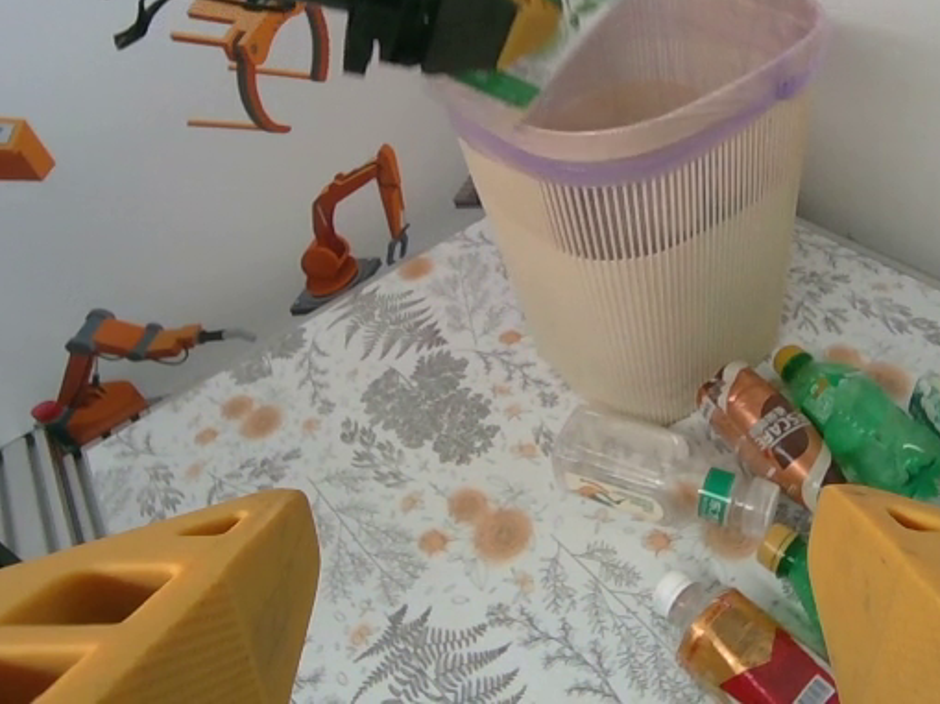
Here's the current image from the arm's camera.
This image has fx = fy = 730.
[request] How long is a straight line from the fingertips to the orange bottle at column 735, row 649?
[reply] 38.9 cm
[request] Estimate the straight-line distance from the gripper tips to the bin at column 638, row 196.
[reply] 35.4 cm
